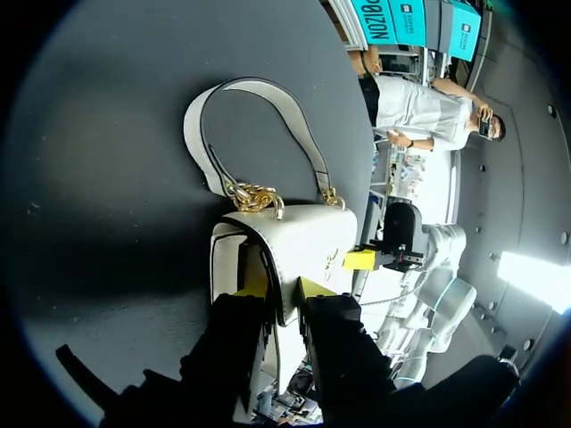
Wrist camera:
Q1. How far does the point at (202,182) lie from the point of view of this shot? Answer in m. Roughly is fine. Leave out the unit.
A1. 0.10

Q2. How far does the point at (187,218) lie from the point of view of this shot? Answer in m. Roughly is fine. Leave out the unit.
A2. 0.09

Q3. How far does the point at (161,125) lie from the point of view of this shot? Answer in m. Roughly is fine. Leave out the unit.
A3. 0.07

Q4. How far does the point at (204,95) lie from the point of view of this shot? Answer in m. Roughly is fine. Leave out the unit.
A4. 0.07

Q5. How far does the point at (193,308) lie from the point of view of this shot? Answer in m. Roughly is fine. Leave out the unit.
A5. 0.10

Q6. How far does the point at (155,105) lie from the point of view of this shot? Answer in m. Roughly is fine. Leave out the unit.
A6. 0.06

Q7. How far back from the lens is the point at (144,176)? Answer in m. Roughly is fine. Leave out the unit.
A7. 0.07

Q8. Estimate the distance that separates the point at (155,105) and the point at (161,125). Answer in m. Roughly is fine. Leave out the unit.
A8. 0.01

